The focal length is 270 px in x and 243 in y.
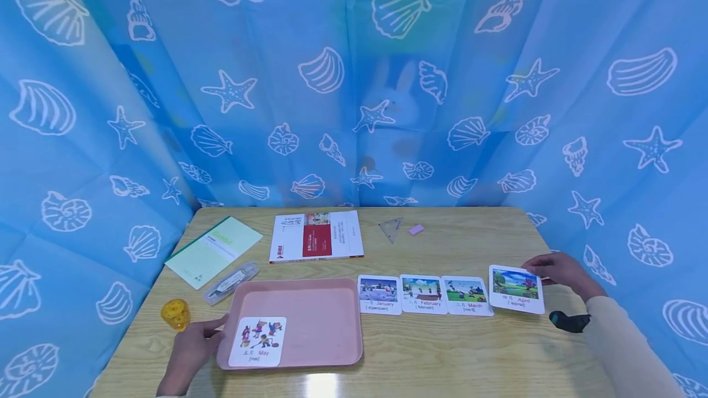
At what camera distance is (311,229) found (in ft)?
2.50

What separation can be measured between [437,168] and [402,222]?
19.7 centimetres

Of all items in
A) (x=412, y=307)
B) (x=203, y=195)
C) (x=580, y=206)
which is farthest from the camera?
(x=203, y=195)

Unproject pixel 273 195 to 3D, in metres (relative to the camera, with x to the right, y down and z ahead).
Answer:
(-0.214, -0.015, 0.788)

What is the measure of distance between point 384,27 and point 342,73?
108 mm

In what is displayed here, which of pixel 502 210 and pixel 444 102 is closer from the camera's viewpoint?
pixel 444 102

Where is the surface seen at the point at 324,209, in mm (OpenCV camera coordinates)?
(-69, 32, 824)

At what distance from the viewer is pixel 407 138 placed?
0.66 m

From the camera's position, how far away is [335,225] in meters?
0.78

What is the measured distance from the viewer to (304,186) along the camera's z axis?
0.77 m

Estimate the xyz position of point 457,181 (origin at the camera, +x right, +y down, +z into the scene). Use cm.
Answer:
(30.7, -5.7, 76.6)

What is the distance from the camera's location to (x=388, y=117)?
0.63 meters

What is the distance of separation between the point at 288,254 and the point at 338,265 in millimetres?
131

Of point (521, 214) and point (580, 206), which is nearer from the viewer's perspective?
point (580, 206)

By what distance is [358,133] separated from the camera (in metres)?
0.64

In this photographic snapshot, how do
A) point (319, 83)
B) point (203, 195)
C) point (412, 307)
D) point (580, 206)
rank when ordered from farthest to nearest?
point (203, 195), point (580, 206), point (412, 307), point (319, 83)

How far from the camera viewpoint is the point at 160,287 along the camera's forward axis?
0.64 metres

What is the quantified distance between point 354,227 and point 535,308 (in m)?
0.45

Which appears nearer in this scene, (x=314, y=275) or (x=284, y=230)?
(x=314, y=275)

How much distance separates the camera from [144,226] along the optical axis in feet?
2.12

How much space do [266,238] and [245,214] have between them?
0.13m

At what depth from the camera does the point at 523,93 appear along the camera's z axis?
0.59 meters

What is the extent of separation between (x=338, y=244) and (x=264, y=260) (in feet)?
0.63
